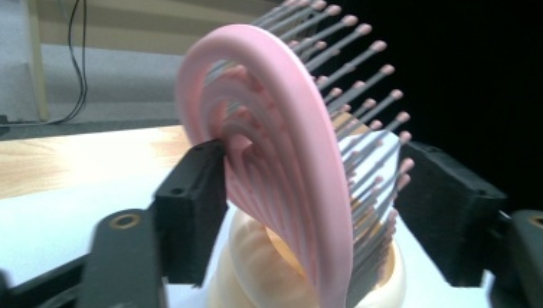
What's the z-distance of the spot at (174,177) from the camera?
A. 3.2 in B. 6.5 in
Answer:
A
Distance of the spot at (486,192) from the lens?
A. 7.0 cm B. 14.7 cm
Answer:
A
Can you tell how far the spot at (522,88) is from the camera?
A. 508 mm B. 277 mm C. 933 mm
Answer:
C
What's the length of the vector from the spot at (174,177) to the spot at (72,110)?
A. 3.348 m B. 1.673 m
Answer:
B
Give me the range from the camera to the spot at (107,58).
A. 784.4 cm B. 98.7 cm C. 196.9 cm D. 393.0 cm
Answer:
C
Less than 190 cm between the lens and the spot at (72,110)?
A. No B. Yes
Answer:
B
